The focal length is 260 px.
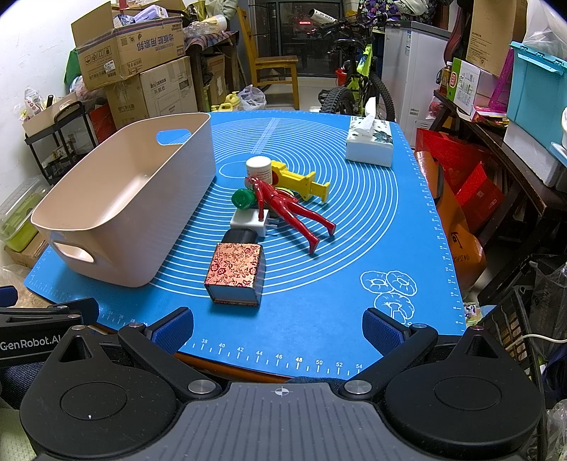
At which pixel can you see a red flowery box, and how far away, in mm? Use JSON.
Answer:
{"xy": [236, 278], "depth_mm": 261}

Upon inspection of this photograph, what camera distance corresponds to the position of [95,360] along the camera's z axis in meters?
0.058

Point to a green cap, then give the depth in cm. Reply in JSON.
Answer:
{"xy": [243, 198], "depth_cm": 32.7}

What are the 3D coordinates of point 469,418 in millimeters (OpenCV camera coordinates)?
(40, 36, 37)

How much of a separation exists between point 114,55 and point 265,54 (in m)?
2.170

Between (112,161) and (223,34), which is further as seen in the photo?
(223,34)

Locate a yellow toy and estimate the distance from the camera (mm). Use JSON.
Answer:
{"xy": [301, 181], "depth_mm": 380}

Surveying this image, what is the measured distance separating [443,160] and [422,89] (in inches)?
22.06

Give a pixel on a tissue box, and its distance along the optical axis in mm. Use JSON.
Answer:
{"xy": [369, 145], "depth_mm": 443}

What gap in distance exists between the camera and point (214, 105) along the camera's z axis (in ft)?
4.741

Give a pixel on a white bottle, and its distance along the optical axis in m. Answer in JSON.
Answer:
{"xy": [259, 167], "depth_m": 0.364}

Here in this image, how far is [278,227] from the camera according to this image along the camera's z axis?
1.191ft

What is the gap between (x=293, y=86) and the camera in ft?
5.911

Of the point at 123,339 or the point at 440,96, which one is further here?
the point at 440,96

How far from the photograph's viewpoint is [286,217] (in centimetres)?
33.4

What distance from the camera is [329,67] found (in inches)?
103.37

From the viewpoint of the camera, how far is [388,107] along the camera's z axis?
128.9cm

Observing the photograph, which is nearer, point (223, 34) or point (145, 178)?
point (145, 178)

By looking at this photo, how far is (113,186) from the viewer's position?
413 mm

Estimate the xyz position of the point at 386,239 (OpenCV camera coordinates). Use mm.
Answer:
(140, -14, 341)

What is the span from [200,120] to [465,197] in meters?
0.884

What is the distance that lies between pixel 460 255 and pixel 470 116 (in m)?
0.548

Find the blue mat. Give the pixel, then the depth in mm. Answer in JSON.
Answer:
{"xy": [372, 284], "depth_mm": 294}
